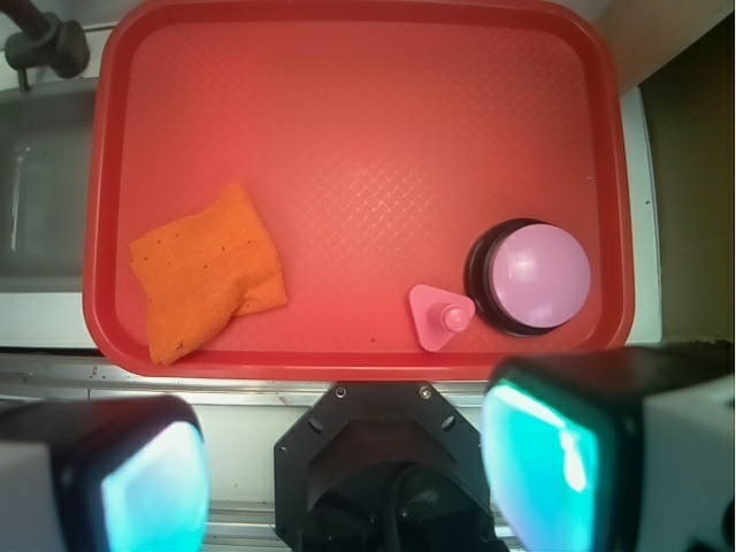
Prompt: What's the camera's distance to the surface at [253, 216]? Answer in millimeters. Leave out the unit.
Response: 273

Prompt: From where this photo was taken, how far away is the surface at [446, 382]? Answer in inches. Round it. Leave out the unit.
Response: 11

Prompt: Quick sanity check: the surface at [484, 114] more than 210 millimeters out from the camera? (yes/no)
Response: Yes

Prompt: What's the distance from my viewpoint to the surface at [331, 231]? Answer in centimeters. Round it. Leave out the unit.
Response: 28

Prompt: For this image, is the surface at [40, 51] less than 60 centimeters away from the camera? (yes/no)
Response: Yes

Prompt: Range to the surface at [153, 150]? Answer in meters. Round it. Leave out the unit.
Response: 0.28

